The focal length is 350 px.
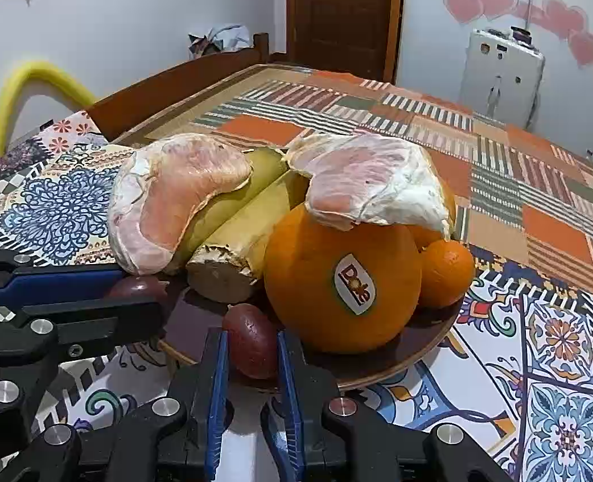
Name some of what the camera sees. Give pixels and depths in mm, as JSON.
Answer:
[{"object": "dark fruit", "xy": [253, 339], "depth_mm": 117}]

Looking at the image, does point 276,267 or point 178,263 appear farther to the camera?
point 178,263

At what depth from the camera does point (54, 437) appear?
5.3 centimetres

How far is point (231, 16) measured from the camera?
189.2 cm

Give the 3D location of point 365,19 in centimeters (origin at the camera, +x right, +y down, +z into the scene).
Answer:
(54.5, -158.2, 214.4)

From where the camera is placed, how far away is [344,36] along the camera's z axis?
2.29m

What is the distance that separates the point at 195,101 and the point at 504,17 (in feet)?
5.42

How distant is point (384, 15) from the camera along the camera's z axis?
2062mm

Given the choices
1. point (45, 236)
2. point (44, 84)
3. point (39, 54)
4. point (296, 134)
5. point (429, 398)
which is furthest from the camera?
point (44, 84)

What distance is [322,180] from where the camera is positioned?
0.12 metres

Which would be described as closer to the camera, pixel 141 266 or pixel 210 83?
pixel 141 266

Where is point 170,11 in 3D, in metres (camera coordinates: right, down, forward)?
(-0.587, -1.171, 1.418)

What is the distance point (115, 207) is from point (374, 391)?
5.36 inches

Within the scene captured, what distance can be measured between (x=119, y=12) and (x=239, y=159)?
151.6 cm

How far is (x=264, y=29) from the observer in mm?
2303

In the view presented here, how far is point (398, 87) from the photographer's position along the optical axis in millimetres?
1105

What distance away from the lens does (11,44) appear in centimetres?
75.8

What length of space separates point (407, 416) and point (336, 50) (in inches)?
107.44
